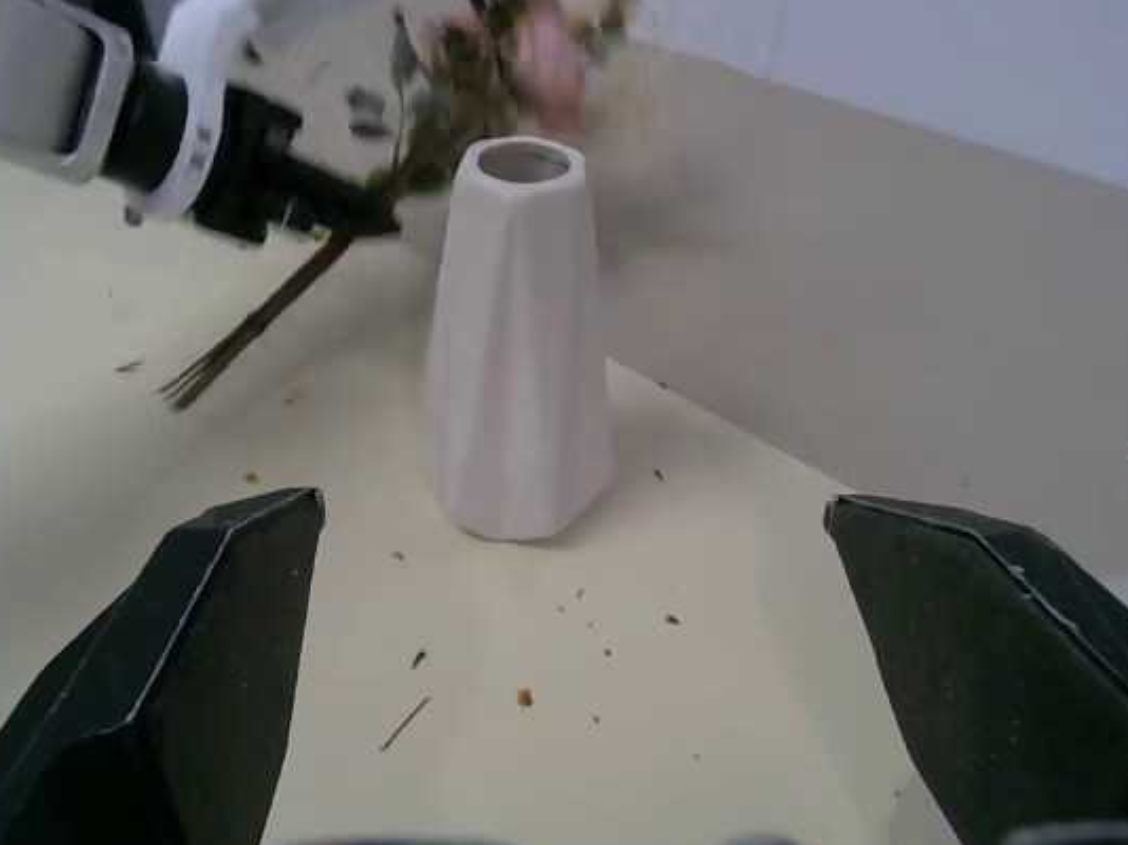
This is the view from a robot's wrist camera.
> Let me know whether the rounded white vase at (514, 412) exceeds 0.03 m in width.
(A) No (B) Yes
(B) Yes
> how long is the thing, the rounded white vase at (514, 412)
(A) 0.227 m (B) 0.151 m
(B) 0.151 m
